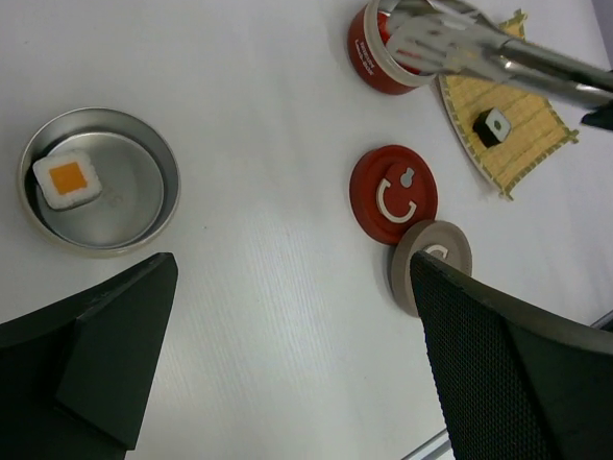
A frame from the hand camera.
Input: If the left half of the photo were blacked out, could you still see the beige lid at pixel (452, 243)?
[1] no
[2] yes
Output: 2
Input: If the goal is to get the beige lid at pixel (452, 243) farther from the photo's vertical midline, should I tap its left or right side?
[1] right
[2] left
Output: 2
